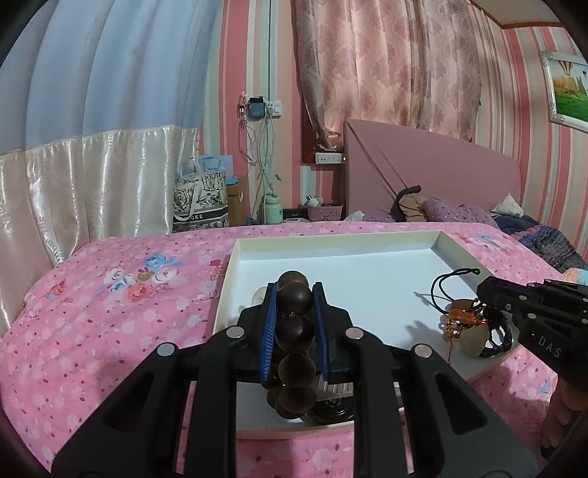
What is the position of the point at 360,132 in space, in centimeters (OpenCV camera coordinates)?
(35.8, -55.1, 110.2)

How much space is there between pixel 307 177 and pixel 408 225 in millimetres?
898

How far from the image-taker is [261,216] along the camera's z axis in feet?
4.235

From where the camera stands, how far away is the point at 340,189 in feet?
4.138

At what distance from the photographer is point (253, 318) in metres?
0.088

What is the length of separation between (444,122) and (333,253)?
154.0cm

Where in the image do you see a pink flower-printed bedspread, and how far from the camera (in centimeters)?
[110,313], 18.5 centimeters

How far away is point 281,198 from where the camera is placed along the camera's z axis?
127.0 cm

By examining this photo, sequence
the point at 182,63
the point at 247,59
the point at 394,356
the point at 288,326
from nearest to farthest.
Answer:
the point at 394,356 → the point at 288,326 → the point at 182,63 → the point at 247,59

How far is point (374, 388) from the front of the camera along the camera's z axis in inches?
1.93

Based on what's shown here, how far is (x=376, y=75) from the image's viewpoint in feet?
3.295

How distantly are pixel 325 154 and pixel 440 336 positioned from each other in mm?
1141

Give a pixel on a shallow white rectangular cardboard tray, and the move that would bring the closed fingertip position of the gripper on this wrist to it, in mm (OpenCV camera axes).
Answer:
(331,241), offset (52, -25, 183)

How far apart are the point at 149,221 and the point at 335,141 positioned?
3.323ft

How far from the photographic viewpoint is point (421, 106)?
3.635ft

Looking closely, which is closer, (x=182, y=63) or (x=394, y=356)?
(x=394, y=356)

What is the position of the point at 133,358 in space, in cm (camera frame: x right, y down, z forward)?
(-14.9, 11.5, 14.8)

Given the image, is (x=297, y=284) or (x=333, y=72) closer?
(x=297, y=284)

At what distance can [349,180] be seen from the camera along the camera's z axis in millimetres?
1149
